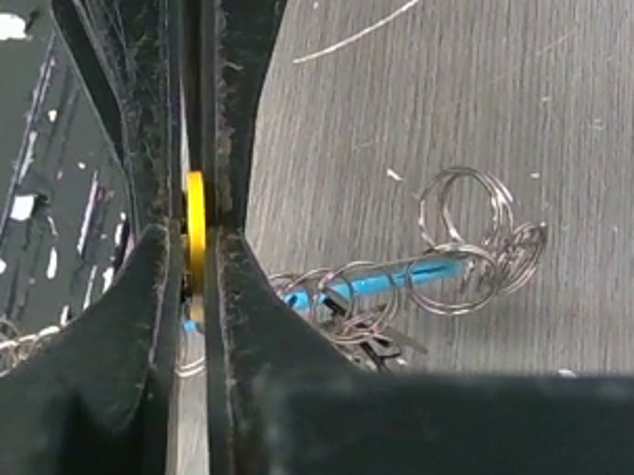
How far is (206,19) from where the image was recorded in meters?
0.137

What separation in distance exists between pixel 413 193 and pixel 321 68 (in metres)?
0.074

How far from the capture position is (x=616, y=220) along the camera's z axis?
1.139 ft

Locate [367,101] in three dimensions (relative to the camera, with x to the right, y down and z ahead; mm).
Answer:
(22, -62, 373)

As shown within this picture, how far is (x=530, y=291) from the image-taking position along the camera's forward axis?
1.132ft

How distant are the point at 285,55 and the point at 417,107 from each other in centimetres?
6.7

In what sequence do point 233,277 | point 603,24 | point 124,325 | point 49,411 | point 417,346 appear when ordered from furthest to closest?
point 603,24
point 417,346
point 233,277
point 124,325
point 49,411

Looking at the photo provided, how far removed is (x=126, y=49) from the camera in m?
0.133

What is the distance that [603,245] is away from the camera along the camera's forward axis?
345 millimetres

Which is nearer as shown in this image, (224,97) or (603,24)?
(224,97)

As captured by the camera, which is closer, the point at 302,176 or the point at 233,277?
the point at 233,277

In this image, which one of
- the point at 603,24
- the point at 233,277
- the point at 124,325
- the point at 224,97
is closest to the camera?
the point at 124,325

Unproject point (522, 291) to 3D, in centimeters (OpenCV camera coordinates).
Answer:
(8.1, 2.1, 34.6)

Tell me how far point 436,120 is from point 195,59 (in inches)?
9.34

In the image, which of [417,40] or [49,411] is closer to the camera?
[49,411]

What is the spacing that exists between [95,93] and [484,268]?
0.214m

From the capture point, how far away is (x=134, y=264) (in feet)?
0.393

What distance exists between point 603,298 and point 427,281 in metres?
0.067

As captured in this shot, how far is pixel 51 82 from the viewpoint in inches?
15.65

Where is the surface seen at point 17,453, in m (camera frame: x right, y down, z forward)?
(-0.015, 0.011, 0.042)

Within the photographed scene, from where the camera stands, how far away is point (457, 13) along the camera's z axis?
37.7 cm

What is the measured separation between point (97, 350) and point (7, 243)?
318 millimetres

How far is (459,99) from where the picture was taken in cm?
36.7
